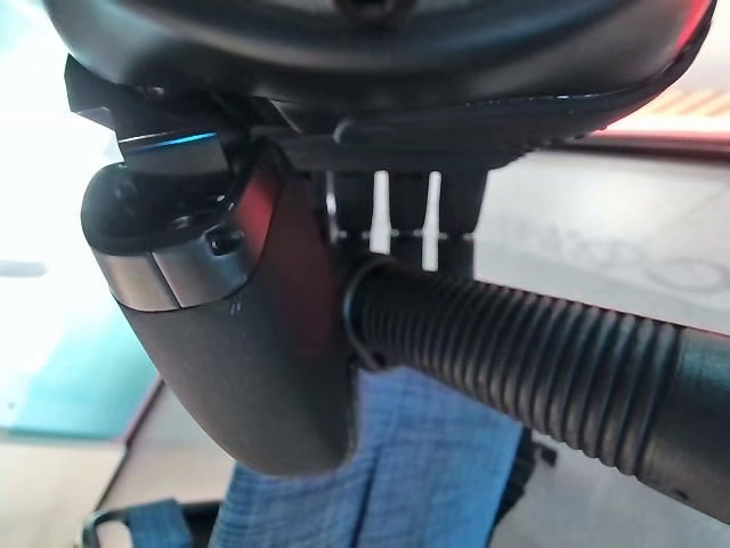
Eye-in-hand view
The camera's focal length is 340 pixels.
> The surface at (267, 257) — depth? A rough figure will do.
65 mm
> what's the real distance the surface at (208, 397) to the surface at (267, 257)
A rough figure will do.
35 mm
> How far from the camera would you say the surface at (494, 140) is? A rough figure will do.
63 mm
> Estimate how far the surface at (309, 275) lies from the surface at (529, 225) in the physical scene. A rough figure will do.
1002 mm
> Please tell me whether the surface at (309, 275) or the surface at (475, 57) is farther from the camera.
the surface at (309, 275)
